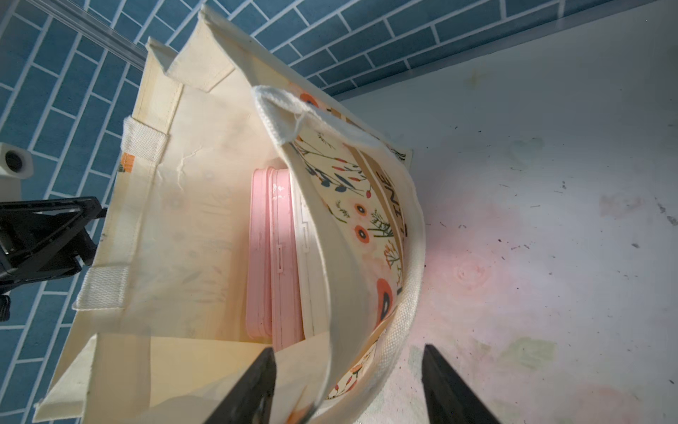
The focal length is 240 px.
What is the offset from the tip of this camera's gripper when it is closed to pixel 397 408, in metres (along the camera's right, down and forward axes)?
(0.072, 0.178, 0.212)

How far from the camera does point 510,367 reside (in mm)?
256

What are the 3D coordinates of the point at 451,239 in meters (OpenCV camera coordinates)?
(0.149, 0.026, 0.322)

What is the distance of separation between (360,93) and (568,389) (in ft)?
1.70

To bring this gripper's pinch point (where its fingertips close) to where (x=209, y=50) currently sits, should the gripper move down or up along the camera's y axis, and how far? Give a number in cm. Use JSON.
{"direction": "up", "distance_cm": 16.2}

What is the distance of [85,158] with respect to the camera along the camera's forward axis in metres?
0.53

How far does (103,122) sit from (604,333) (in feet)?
2.99

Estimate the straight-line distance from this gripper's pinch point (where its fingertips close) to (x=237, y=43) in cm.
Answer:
17.2

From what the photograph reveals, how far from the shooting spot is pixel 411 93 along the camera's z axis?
42.4cm

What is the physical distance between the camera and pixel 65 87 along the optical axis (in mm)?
499

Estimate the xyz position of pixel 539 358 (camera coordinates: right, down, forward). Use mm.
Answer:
(205, 135, 245)

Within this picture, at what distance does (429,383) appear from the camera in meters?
0.09

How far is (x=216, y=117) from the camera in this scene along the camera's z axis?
0.26 meters

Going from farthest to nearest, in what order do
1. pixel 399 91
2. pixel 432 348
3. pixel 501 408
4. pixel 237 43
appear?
pixel 399 91 → pixel 501 408 → pixel 237 43 → pixel 432 348

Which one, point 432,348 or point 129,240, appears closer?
point 432,348

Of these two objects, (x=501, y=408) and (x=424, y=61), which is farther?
(x=424, y=61)

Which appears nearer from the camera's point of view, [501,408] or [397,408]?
[501,408]

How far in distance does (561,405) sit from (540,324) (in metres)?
0.07

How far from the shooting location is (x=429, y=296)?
32.0cm

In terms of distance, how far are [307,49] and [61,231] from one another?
1.468 ft

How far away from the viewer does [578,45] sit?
29.5cm

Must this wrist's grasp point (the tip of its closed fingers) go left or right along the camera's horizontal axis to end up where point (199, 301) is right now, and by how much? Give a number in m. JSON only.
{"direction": "left", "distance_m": 0.177}

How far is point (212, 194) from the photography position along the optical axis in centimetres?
30.8

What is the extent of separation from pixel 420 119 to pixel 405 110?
0.04 meters

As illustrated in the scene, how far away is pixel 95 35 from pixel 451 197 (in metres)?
0.78

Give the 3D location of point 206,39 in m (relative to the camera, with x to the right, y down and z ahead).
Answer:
(-0.086, -0.107, 0.152)

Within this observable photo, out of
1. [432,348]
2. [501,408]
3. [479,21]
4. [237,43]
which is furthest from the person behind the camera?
[479,21]
